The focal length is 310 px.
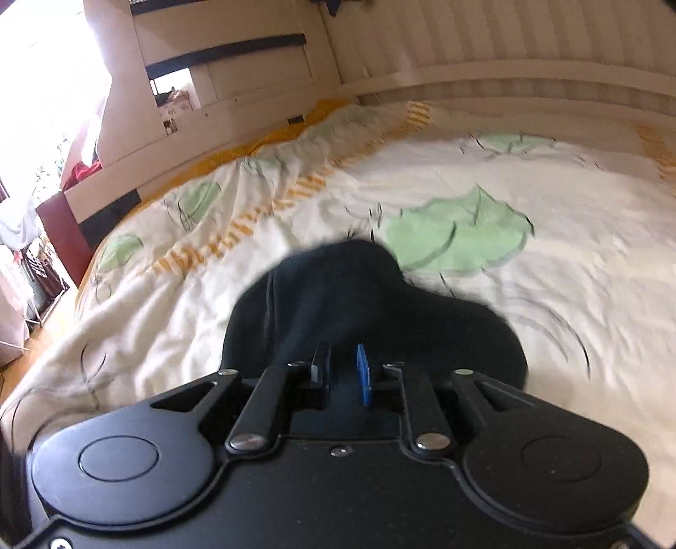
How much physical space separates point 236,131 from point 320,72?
519 millimetres

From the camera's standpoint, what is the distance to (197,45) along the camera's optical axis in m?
0.770

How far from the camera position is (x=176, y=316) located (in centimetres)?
41.3

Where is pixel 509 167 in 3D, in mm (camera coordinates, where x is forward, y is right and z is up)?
(558, 346, 226)

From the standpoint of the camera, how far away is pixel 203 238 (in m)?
0.618

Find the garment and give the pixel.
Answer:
(338,296)

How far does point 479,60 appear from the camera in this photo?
851 millimetres

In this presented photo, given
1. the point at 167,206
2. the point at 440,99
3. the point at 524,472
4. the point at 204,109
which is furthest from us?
the point at 440,99

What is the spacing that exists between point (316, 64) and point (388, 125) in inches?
19.85

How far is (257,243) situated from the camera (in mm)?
565

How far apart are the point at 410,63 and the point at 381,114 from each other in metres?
0.265

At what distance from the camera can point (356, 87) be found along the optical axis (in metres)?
1.197

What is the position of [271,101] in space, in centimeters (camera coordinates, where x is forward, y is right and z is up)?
(107.0, -27.8, 68.2)

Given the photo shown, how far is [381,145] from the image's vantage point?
34.74 inches

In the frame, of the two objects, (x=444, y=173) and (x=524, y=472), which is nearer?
(x=524, y=472)

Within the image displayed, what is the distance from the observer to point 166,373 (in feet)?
1.032

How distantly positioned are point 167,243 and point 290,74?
36.33 inches

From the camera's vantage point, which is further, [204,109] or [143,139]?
[204,109]
